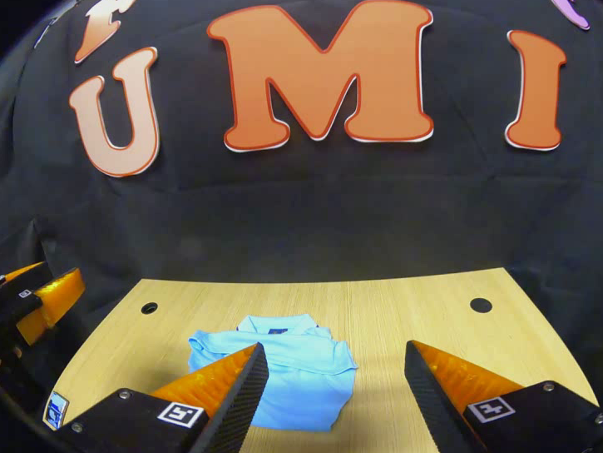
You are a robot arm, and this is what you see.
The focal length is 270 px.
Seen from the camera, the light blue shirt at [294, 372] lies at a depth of 39.9cm.
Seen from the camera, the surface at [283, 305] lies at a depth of 61.3cm.
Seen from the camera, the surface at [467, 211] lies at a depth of 47.4cm.
